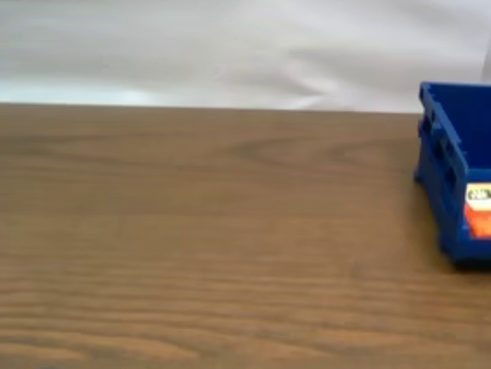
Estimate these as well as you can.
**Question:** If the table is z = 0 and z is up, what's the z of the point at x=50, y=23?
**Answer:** 0.086 meters

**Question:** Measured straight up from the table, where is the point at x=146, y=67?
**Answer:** 0.043 meters

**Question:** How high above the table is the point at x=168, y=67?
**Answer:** 0.043 meters

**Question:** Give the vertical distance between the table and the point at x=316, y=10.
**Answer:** 0.107 meters

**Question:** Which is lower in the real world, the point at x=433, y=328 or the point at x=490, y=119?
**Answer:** the point at x=433, y=328

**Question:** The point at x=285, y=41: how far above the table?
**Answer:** 0.075 meters

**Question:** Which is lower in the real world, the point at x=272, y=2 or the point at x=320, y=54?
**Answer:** the point at x=320, y=54

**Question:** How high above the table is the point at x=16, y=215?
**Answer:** 0.000 meters

